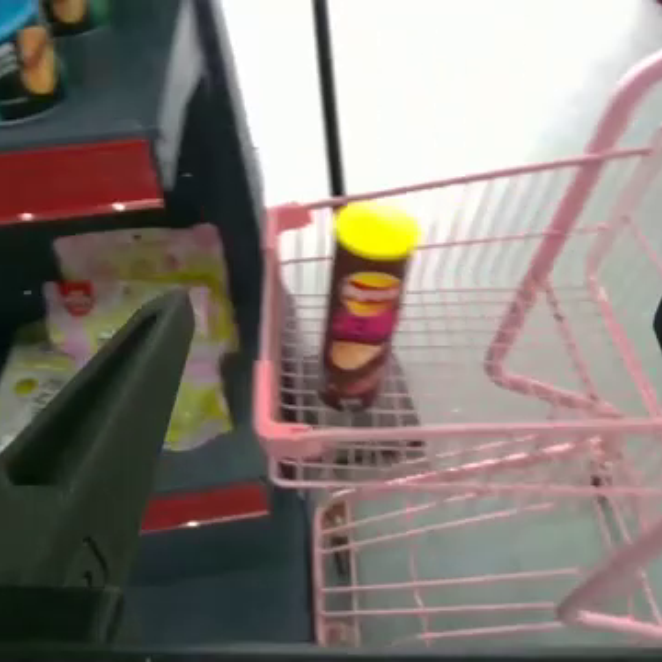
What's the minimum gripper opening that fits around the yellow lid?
3 in
